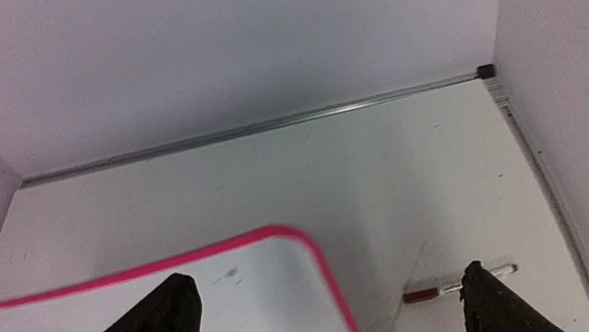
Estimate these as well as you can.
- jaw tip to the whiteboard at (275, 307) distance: 125 millimetres
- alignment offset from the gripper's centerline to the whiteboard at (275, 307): 33 millimetres left; 103 millimetres down
